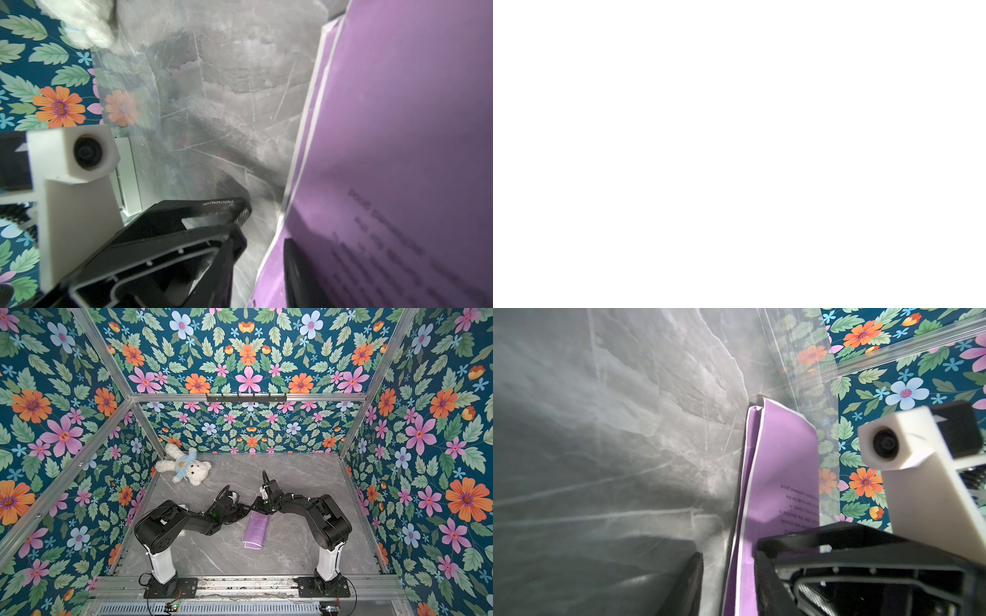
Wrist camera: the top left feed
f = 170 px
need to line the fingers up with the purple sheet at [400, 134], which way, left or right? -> right
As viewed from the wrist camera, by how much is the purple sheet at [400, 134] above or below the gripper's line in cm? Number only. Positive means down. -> -6.3
